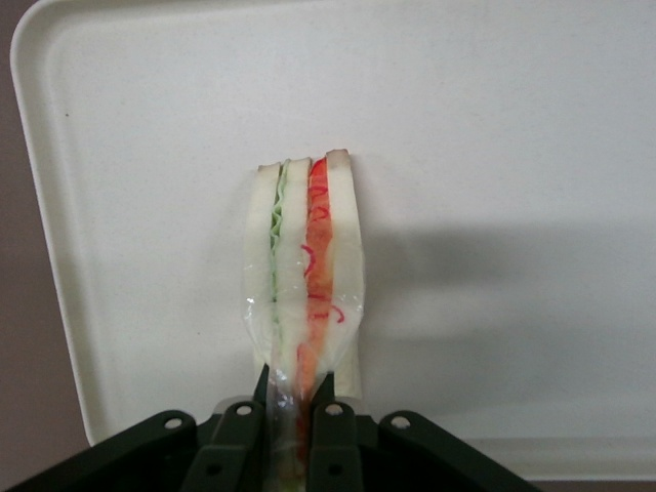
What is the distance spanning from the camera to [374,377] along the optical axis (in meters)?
0.226

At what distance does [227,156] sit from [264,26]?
0.218 feet

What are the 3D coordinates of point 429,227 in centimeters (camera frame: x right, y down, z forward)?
(5.2, -1.3, 20.9)

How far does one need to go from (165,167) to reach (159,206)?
21mm

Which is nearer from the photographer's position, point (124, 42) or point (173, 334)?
point (124, 42)

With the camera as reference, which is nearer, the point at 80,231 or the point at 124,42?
the point at 124,42

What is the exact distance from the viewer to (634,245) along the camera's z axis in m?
0.204

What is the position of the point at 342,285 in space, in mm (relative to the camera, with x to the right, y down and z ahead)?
(5, 13, 150)

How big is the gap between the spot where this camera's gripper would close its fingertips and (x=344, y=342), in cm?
3.4

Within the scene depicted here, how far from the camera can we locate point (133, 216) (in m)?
0.218

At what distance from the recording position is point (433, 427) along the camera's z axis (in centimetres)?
10.8

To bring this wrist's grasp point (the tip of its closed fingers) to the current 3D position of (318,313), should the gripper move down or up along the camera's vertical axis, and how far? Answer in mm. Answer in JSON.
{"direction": "up", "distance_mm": 30}

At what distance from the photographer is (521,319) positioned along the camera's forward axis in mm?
215

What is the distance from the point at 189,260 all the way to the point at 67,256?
2.81 inches

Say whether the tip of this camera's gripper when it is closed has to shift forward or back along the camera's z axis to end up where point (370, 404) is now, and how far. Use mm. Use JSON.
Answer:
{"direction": "forward", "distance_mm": 66}

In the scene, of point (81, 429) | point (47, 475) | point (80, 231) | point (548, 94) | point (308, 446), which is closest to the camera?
point (47, 475)

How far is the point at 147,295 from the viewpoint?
22.6cm

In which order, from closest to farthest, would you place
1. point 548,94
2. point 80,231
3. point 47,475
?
point 47,475 → point 548,94 → point 80,231

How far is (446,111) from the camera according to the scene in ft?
0.648

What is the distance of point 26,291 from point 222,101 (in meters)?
0.163

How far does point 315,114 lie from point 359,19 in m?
0.049

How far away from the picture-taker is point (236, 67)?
7.85 inches

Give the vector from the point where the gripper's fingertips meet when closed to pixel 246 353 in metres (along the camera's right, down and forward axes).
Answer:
(-0.036, 0.006, 0.065)

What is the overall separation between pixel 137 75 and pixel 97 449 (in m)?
0.179

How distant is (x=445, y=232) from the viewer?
20.9 cm

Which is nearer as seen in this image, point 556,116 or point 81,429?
point 556,116

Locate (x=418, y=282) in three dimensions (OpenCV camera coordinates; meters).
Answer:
(0.047, 0.017, 0.215)
